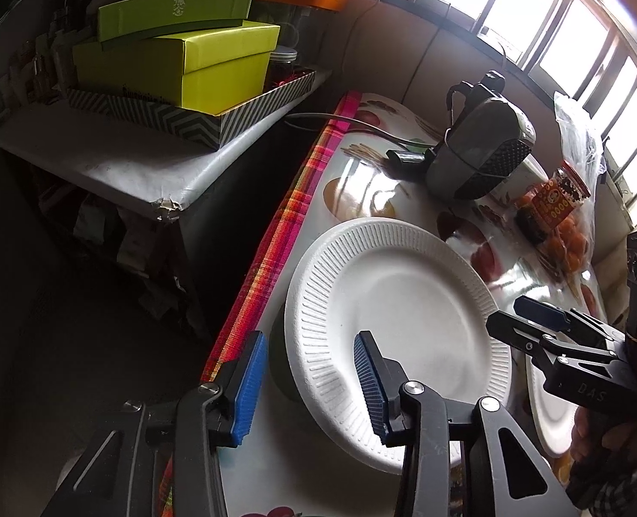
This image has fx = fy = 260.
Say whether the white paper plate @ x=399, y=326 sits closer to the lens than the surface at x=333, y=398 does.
no

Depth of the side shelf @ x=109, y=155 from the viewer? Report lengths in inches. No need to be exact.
~7 inches

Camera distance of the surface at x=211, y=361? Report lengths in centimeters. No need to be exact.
~12 centimeters

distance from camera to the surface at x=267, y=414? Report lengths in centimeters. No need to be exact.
~11 centimeters

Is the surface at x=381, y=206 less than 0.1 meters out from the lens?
no

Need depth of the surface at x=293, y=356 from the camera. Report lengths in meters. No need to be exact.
~0.12 meters

